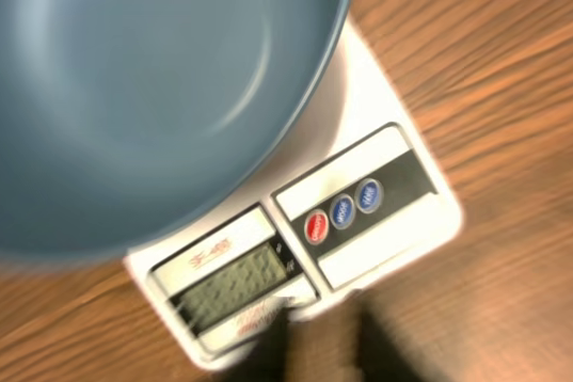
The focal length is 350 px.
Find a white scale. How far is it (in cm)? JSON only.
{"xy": [349, 203], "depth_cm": 16.3}
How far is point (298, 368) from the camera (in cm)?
18.6
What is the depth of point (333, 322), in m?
0.184
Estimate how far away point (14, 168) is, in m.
0.125
